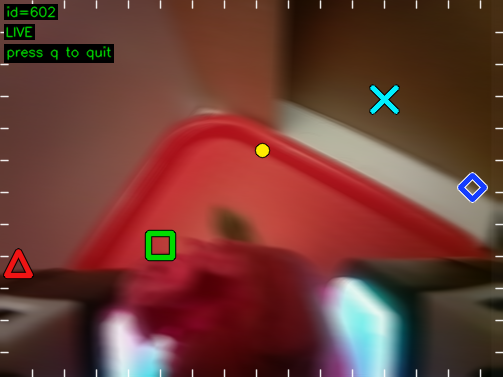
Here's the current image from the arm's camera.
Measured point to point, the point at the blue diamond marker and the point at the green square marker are 0.278m apart.
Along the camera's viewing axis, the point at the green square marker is 0.228m out.
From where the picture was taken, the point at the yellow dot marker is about 0.241m away.
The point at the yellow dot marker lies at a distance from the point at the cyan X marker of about 0.108m.
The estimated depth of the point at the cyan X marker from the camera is 0.199m.
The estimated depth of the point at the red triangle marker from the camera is 0.187m.
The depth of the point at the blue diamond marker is 0.209m.
